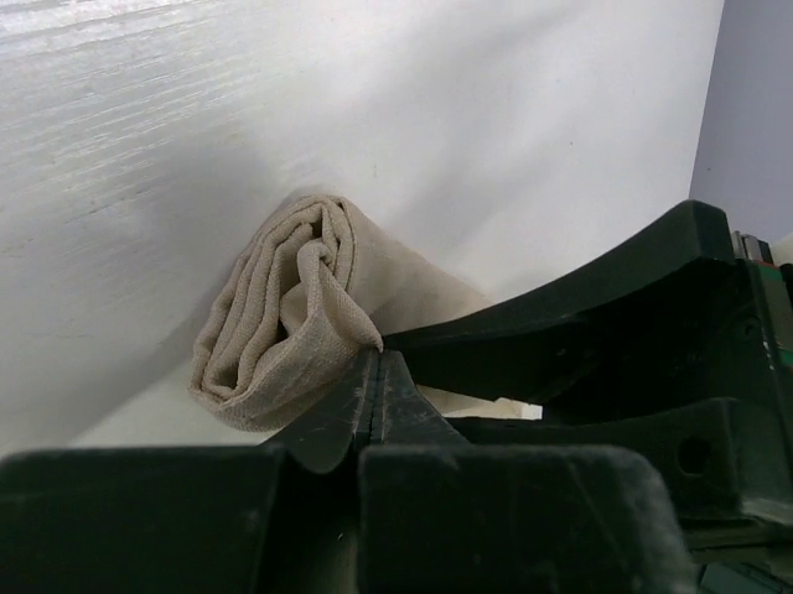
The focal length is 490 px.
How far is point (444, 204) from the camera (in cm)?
22.1
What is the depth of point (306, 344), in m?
0.131
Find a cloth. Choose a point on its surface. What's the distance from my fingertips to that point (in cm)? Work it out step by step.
Where the fingertips would meet: pixel (380, 356), depth ≈ 14.9 cm
Cloth: pixel (320, 284), depth ≈ 13.6 cm
Forward = object depth - fingertip depth = 13.6 - 14.9 = -1.3 cm
Right of the fingertips ≈ -1.7 cm
Down from the fingertips ≈ -2.2 cm
Total distance = sqrt(forward^2 + right^2 + down^2) = sqrt((-1.3)^2 + (-1.7)^2 + (-2.2)^2) = 3.1 cm
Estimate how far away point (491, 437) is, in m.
0.123
